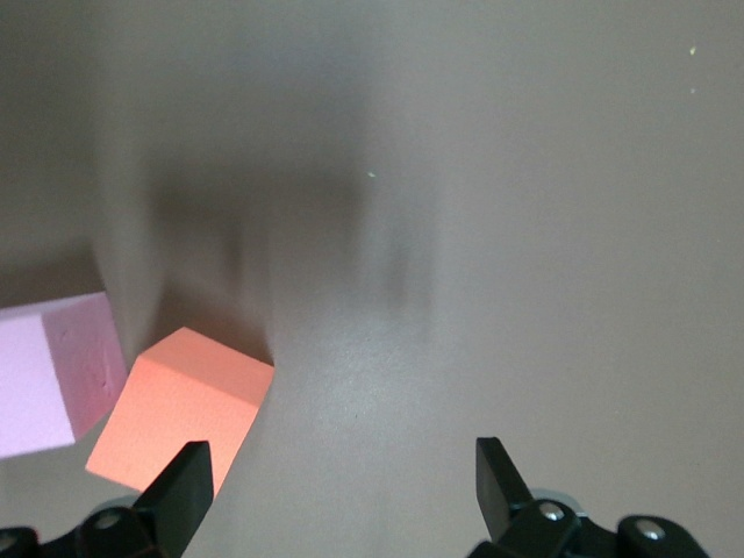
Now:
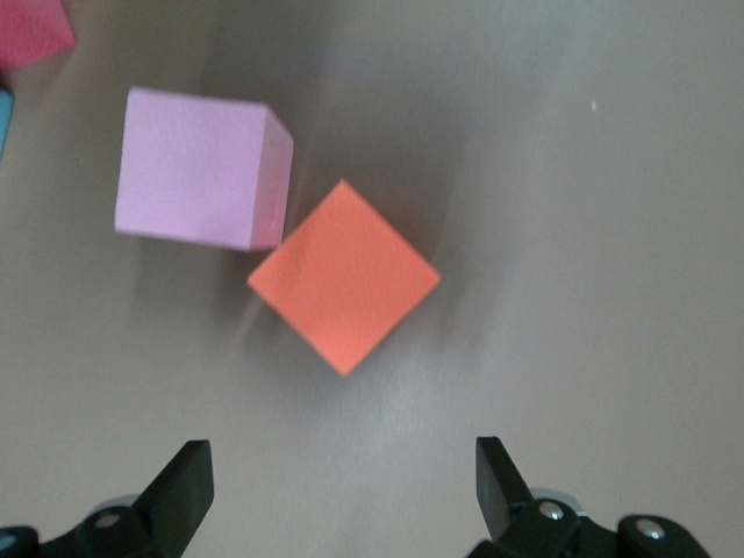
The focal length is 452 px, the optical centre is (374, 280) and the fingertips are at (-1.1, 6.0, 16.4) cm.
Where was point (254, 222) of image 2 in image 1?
[70, 416]
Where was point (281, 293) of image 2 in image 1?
[118, 468]
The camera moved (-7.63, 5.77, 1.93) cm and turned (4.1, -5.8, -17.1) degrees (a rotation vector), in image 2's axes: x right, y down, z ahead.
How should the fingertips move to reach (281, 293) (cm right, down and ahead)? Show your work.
In image 1: (118, 468)
Lens distortion: small
Without the rotation = (118, 468) rotated by (-4.1, 5.8, 17.1) degrees = (123, 419)
Disparity in x = 123 - 281 = -158 px
Pixels from centre = 123 - 374 = -251 px
Depth = (focal length · move right - pixels from centre · move ahead) / disparity = (452 · (-7.63) - (-251) · 1.93) / (-158) = (-3448.76 - (-484.43)) / (-158) = -2964.33 / (-158) = 18.8 cm
Right of the camera = (x - centre x) · depth / focal length = (281 - 374) · 18.8 / 452 = -3.9 cm
Down from the camera = (y - centre y) · depth / focal length = (293 - 280) · 18.8 / 452 = 0.5 cm
Offset = (right, down, depth) - fingertips = (-3.9, 0.5, 18.8) - (-1.1, 6.0, 16.4) = (-2.8, -5.5, 2.4) cm
Would the fingertips close on that exact spot? no
